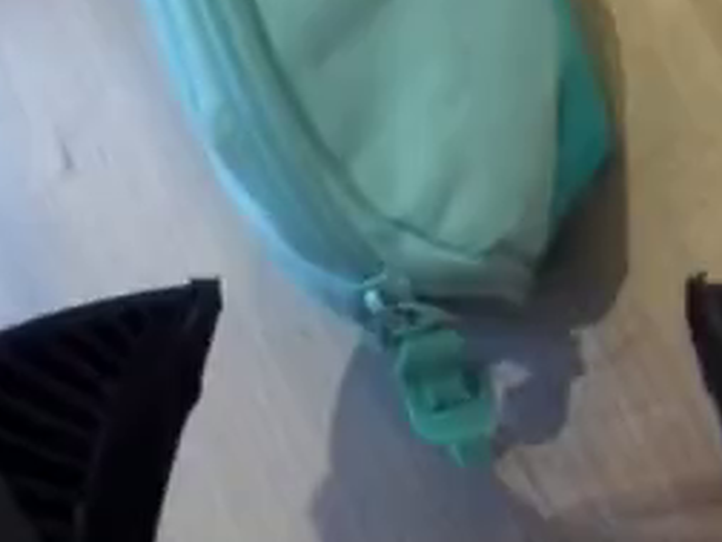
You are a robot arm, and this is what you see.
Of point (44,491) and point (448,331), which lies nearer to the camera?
Point (44,491)
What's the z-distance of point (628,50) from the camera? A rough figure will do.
23 cm
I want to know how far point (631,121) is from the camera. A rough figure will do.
22 cm
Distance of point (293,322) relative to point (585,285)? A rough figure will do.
8 cm
